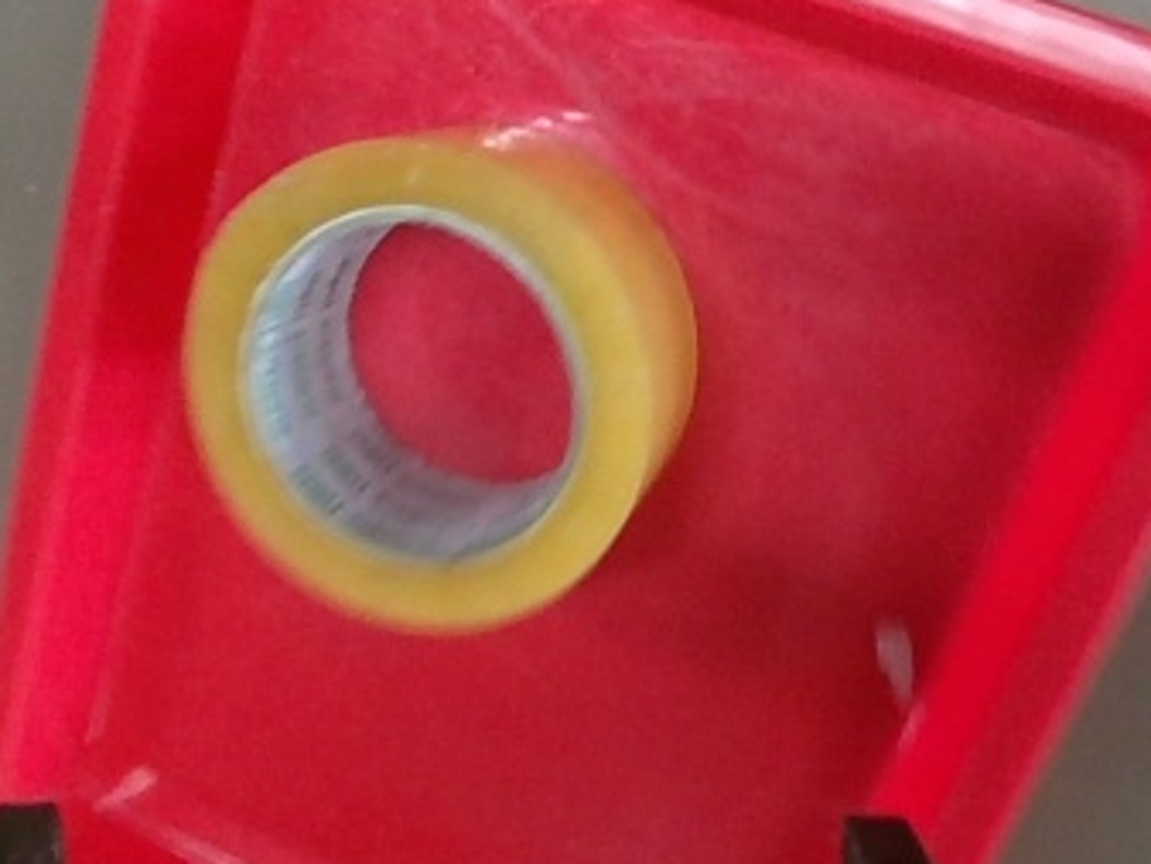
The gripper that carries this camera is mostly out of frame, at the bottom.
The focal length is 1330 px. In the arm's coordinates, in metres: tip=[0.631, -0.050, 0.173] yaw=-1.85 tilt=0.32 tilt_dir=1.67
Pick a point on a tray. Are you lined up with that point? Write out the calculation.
Tray: at (1091, 397)
Going straight down, the gripper lands at: (710, 443)
Offset right in the image ≈ 0.086 m
Offset up in the image ≈ 0.018 m
Image right, in the arm's axes = (cos(yaw), sin(yaw)) = (cos(-1.85), sin(-1.85)) = (-0.276, -0.961)
Image up, in the arm's axes = (-sin(yaw), cos(yaw)) = (0.961, -0.276)
Move = offset right × image right + offset up × image up = 0.086 × (-0.276, -0.961) + 0.018 × (0.961, -0.276) = (-0.006, -0.088) m
Goal = tip + move = (0.631, -0.050) + (-0.006, -0.088) = (0.625, -0.138) m
Distance to move = √((-0.006)² + (-0.088)²) = 0.088 m
Lined up (within 0.02 m)? 0.088 ≥ 0.02, so no
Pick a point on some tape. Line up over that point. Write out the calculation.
Tape: at (445, 377)
Going straight down, the gripper lands at: (710, 443)
Offset right in the image ≈ -0.070 m
Offset up in the image ≈ 0.013 m
Image right, in the arm's axes = (cos(yaw), sin(yaw)) = (cos(-1.85), sin(-1.85)) = (-0.276, -0.961)
Image up, in the arm's axes = (-sin(yaw), cos(yaw)) = (0.961, -0.276)
Move = offset right × image right + offset up × image up = -0.070 × (-0.276, -0.961) + 0.013 × (0.961, -0.276) = (0.032, 0.064) m
Goal = tip + move = (0.631, -0.050) + (0.032, 0.064) = (0.663, 0.014) m
Distance to move = √(0.032² + 0.064²) = 0.072 m
Lined up already (within 0.02 m)? 0.072 ≥ 0.02, so no
